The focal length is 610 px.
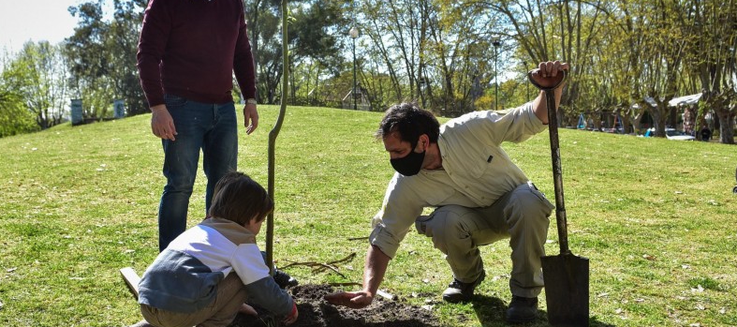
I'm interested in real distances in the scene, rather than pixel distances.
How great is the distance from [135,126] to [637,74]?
19.5 meters

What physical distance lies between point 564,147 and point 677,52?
12.7 m

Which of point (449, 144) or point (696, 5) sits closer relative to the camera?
point (449, 144)

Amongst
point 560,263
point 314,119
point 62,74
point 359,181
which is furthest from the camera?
point 62,74

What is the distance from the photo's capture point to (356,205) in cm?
720

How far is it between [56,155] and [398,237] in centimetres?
1143

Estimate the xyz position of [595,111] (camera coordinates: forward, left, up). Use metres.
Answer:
(36.96, -13.74, 3.18)

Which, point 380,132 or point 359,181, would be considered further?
point 359,181

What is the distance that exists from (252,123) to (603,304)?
2.37 m

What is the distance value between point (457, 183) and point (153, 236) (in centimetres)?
318

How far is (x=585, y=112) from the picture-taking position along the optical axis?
3855 cm

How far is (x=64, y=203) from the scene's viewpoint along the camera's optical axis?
7145 millimetres

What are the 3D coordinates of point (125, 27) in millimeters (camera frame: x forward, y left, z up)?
(40691, 16044, 8951)

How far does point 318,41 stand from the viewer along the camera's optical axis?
4394 cm

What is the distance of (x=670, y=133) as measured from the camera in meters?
28.6

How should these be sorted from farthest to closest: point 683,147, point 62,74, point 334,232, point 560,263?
point 62,74, point 683,147, point 334,232, point 560,263

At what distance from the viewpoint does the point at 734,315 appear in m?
3.42

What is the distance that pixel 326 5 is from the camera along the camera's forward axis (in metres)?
44.3

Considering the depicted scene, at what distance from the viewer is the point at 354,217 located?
6430 millimetres

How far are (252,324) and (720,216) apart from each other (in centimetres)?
578

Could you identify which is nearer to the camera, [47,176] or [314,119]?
[47,176]

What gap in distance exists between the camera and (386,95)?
58.0m

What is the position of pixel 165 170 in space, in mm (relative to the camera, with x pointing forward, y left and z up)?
(3451, 1135, -37)
